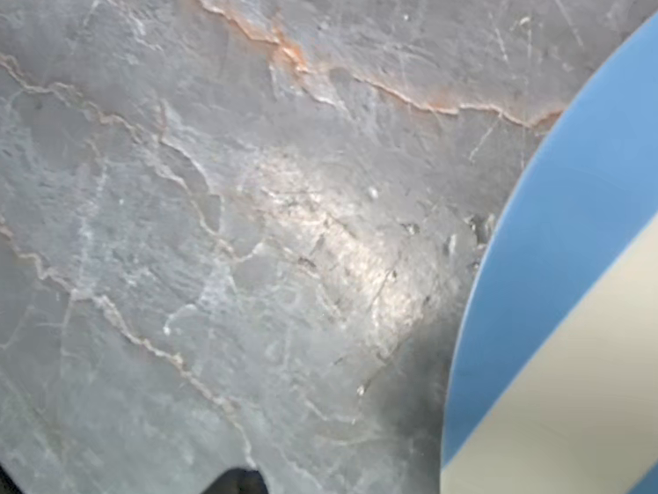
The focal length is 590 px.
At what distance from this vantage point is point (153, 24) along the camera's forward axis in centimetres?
14.6

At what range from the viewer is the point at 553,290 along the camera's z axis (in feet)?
0.347

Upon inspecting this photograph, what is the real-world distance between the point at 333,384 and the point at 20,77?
105 millimetres

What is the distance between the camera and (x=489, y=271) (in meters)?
0.106

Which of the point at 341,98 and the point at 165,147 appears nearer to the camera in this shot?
the point at 341,98

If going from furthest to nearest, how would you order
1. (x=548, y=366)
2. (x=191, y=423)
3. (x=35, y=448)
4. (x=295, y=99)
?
(x=35, y=448)
(x=191, y=423)
(x=295, y=99)
(x=548, y=366)

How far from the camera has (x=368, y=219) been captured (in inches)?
5.02

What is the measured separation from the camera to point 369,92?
12.4cm

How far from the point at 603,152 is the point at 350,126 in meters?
0.054

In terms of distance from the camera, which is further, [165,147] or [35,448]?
[35,448]

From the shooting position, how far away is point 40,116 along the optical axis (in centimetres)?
16.5

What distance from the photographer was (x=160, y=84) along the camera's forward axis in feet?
0.484

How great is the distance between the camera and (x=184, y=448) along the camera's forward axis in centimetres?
15.6

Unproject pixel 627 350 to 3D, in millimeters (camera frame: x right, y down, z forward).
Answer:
(56, 19, 104)

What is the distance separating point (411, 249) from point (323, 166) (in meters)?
0.026

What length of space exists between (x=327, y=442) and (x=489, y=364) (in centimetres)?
4.4

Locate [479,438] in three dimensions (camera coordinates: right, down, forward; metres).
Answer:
(0.031, 0.036, 0.122)

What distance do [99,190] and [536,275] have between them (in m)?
0.106

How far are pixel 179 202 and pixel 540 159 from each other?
8.6 cm

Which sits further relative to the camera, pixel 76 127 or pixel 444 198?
pixel 76 127

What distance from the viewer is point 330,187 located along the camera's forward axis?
0.429 feet

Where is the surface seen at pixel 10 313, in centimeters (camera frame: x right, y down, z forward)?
(-7.4, 1.3, 17.5)

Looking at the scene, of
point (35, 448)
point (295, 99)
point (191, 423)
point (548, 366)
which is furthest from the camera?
point (35, 448)
